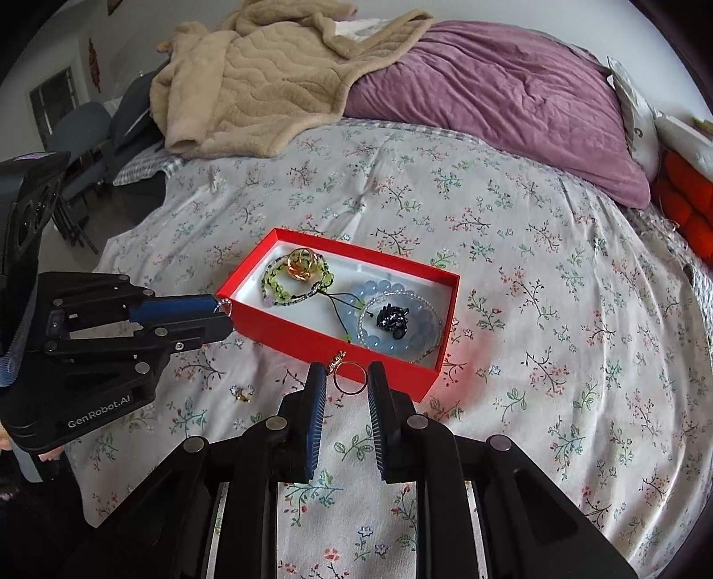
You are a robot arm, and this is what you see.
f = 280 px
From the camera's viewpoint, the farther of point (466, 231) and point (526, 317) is point (466, 231).
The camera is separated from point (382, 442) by 72 millimeters.
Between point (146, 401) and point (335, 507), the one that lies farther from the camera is point (335, 507).
